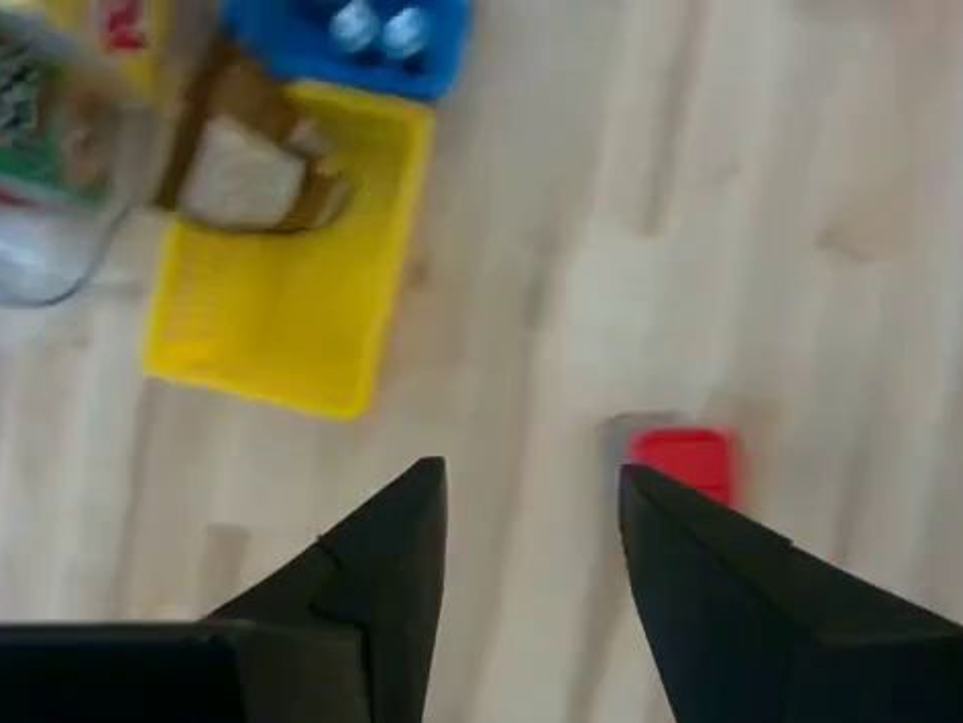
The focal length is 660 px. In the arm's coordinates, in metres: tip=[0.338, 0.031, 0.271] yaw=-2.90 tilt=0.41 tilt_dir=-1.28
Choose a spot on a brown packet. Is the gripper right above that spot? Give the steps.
Brown packet: at (249, 182)
Spot straight below the gripper: (506, 433)
Error right in the image: about -0.113 m
Error up in the image: about 0.112 m
Image right, in the arm's axes = (cos(yaw), sin(yaw)) = (cos(-2.90), sin(-2.90)) = (-0.971, -0.239)
Image up, in the arm's axes = (-sin(yaw), cos(yaw)) = (0.239, -0.971)
Move = error right * image right + error up * image up = -0.113 * (-0.971, -0.239) + 0.112 * (0.239, -0.971) = (0.136, -0.082) m
Goal = tip + move = (0.338, 0.031) + (0.136, -0.082) = (0.474, -0.051) m
Length of the move = sqrt(0.136^2 + (-0.082)^2) = 0.159 m
Lined up (within 0.02 m)? 0.159 >= 0.02, so no
